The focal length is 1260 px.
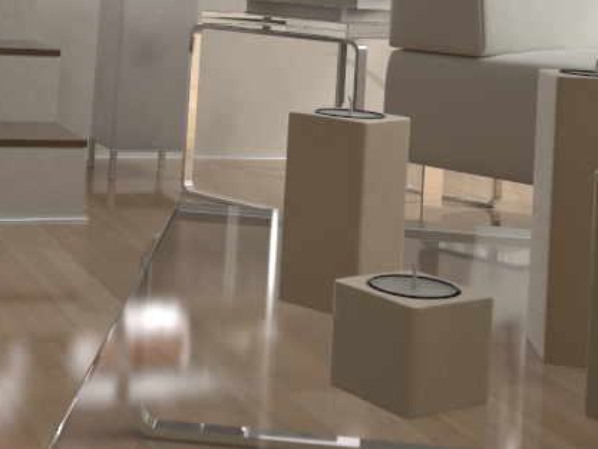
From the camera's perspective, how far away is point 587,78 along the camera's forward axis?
821mm

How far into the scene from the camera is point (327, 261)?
0.92m

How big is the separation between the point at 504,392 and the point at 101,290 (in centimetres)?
122

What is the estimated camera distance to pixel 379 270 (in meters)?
0.94

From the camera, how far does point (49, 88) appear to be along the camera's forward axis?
2.60 metres

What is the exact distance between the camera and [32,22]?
2.80 metres

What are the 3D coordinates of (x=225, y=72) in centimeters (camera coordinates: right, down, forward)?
(-19, -39, 329)

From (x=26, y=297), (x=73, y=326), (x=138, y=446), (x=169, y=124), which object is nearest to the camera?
(x=138, y=446)

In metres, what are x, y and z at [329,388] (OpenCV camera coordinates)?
(0.02, 0.09, 0.77)

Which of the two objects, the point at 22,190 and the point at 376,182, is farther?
the point at 22,190

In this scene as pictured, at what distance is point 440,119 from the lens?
209cm

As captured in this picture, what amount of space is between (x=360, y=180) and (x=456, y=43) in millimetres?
1204

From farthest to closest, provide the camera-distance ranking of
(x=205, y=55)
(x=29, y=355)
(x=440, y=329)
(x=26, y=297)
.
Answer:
(x=205, y=55) > (x=26, y=297) > (x=29, y=355) > (x=440, y=329)

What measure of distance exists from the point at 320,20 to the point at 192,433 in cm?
188

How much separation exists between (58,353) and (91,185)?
47.0 inches

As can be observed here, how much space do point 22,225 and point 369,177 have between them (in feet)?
5.02

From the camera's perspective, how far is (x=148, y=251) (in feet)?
4.23

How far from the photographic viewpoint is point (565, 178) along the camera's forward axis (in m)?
0.83

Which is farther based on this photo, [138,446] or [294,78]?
[294,78]

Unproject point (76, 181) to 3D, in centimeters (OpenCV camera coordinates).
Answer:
(-42, -8, 241)

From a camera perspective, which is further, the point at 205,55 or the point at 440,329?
the point at 205,55

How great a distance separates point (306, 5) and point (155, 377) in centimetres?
191

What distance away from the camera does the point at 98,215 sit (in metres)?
2.48
